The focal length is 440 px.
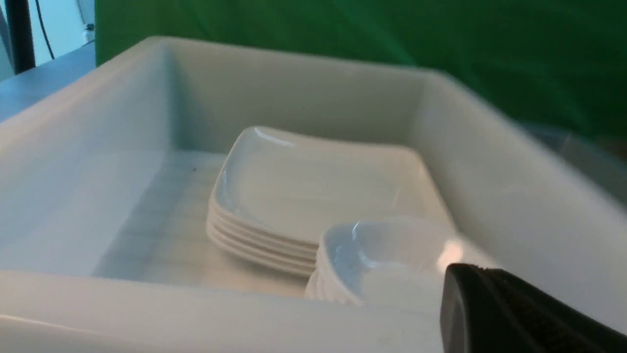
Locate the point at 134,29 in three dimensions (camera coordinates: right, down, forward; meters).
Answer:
(-0.230, -0.194, 0.566)

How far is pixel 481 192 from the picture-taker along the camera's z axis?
43.0 centimetres

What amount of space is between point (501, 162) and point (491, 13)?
29.4 cm

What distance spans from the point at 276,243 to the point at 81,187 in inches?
6.28

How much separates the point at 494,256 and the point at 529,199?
0.204ft

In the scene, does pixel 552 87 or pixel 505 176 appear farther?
pixel 552 87

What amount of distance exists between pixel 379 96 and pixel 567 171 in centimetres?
30.3

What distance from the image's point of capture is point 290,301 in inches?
6.23

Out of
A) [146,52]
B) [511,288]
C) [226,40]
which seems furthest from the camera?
[226,40]

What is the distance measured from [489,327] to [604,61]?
709mm

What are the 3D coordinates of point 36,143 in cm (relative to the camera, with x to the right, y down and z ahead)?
(-17.9, -2.5, 28.6)

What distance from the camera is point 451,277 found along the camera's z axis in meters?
0.11

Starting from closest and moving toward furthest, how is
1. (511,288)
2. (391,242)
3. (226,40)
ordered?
(511,288)
(391,242)
(226,40)

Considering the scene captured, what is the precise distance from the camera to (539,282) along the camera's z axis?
12.98 inches

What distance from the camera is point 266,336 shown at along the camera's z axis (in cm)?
14.2

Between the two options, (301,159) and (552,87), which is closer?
(301,159)

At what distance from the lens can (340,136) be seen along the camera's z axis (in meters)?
0.62

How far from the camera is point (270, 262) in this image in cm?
37.6

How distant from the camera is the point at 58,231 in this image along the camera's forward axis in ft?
1.05

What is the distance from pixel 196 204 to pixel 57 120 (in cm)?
19.7

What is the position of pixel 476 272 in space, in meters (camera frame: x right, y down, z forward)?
(0.039, 0.022, 0.107)

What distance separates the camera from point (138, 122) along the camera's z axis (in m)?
0.47
